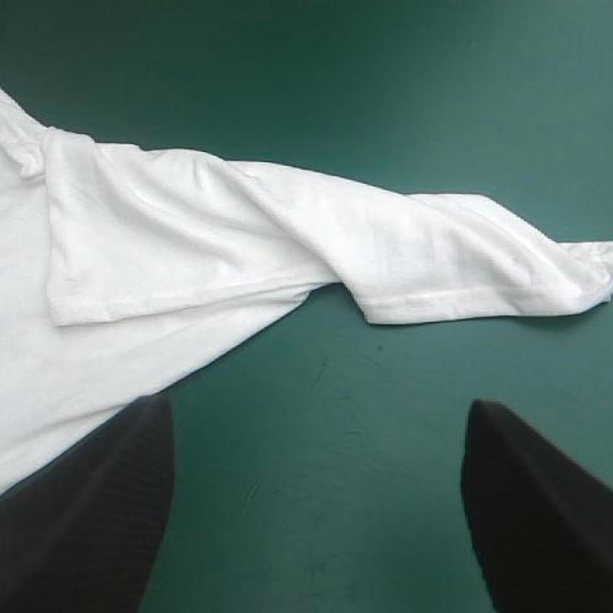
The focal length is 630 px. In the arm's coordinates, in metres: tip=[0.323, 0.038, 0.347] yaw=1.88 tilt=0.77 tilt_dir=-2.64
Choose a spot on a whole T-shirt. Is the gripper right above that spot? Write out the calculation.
Whole T-shirt: at (81, 271)
Spot straight below the gripper: (390, 509)
Gap right in the image ≈ -0.213 m
Gap up in the image ≈ 0.154 m
Image right, in the arm's axes = (cos(yaw), sin(yaw)) = (cos(1.88), sin(1.88)) = (-0.304, 0.953)
Image up, in the arm's axes = (-sin(yaw), cos(yaw)) = (-0.953, -0.304)
Move = gap right × image right + gap up × image up = -0.213 × (-0.304, 0.953) + 0.154 × (-0.953, -0.304) = (-0.082, -0.250) m
Goal = tip + move = (0.323, 0.038) + (-0.082, -0.250) = (0.241, -0.212) m
Distance to move = √((-0.082)² + (-0.250)²) = 0.263 m
Lined up (within 0.02 m)? 0.263 ≥ 0.02, so no
